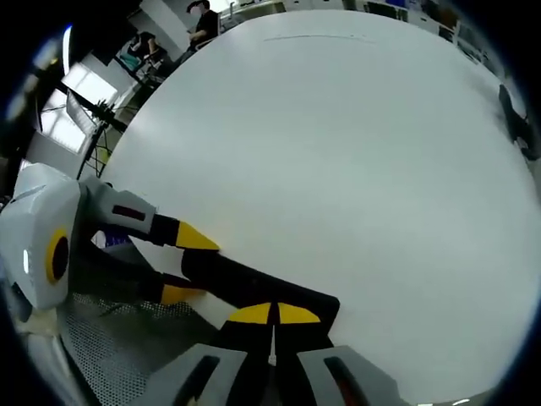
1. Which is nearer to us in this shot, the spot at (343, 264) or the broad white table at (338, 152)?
spot at (343, 264)
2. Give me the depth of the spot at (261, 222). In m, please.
0.164
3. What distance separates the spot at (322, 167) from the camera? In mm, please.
158
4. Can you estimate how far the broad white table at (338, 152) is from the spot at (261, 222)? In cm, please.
10.0
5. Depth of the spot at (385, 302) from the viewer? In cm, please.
11.0
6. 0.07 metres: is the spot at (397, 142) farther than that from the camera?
Yes.
